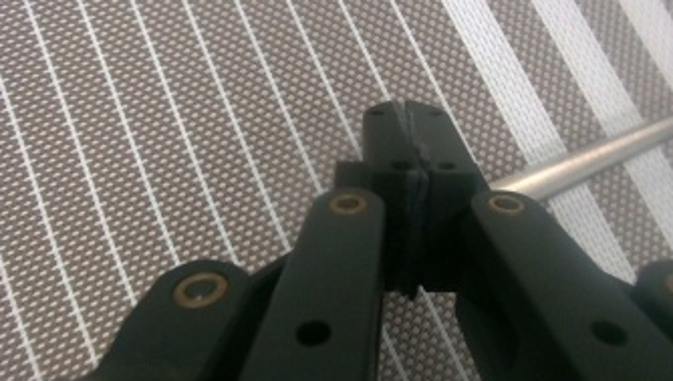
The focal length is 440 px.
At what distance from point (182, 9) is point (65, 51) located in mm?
32

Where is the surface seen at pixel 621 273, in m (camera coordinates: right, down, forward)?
(0.070, 0.020, 0.101)

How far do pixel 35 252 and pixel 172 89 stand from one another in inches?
2.03

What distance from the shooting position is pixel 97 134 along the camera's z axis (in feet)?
0.380

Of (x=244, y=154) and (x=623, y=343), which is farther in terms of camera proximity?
(x=244, y=154)

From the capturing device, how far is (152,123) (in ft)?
0.377

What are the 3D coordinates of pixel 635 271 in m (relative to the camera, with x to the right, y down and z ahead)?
(0.073, 0.020, 0.101)

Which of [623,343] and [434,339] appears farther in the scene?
[434,339]

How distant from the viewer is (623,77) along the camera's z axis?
4.30 inches

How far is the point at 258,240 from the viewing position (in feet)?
0.355

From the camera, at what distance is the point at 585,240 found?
0.338 feet

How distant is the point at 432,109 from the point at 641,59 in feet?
0.199

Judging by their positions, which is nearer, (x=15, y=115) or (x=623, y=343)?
(x=623, y=343)

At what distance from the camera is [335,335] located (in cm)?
5.3

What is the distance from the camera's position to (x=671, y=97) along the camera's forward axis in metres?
0.108

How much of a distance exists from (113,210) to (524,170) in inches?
4.05

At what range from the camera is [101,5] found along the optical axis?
12.1 cm

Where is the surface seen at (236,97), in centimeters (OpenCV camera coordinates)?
(-2.5, -2.4, 11.4)

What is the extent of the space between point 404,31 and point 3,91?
0.346ft

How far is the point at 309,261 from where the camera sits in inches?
2.60

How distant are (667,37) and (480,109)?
0.057 metres
